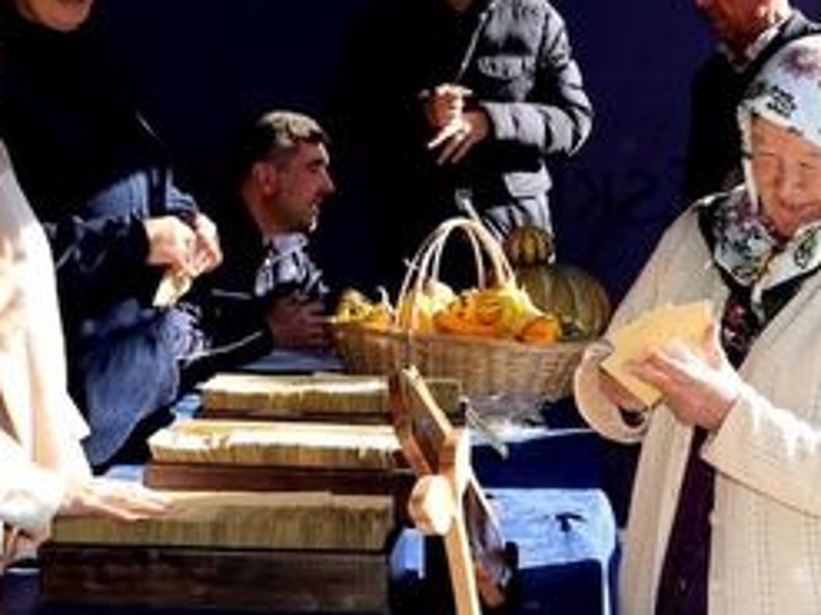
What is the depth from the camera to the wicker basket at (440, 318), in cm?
301.6
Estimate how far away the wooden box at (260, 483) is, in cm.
283.6
